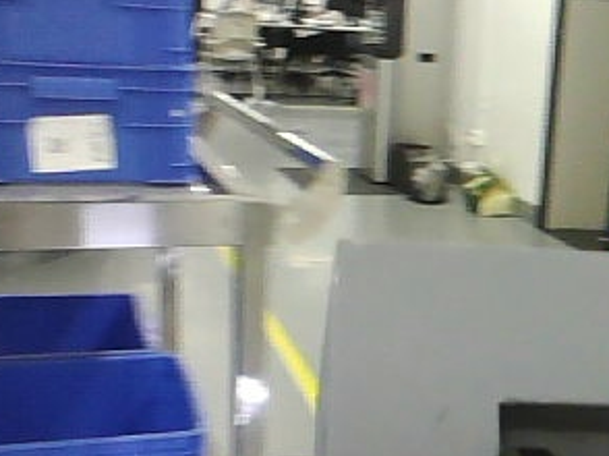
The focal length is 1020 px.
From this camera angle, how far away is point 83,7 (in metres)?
1.38

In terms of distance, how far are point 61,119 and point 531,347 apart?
1.34 m

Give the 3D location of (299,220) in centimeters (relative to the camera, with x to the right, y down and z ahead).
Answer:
(-0.5, -0.9, 130.6)

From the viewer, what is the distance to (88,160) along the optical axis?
1.43 meters

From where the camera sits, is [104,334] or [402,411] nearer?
[402,411]

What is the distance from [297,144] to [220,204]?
228mm

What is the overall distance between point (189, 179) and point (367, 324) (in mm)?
1340

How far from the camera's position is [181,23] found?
4.632ft

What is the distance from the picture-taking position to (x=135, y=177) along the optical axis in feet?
4.74

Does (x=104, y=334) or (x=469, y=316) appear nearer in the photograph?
(x=469, y=316)

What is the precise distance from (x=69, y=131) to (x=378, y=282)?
1.33m

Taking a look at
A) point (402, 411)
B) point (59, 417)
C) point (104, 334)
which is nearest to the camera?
point (402, 411)

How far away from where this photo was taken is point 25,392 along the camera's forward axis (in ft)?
5.48

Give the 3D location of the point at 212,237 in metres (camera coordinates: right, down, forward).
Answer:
(-0.110, 0.012, 1.267)

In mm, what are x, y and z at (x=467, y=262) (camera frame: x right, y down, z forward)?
(21, 4, 129)

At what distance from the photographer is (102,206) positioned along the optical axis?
1.26 meters

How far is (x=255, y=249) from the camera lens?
50.94 inches

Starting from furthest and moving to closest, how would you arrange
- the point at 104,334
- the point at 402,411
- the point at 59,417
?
the point at 104,334 → the point at 59,417 → the point at 402,411

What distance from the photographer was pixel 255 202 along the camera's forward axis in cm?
129.1

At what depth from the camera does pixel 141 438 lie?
1405mm

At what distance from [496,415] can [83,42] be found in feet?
4.38

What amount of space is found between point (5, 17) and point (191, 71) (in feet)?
0.79
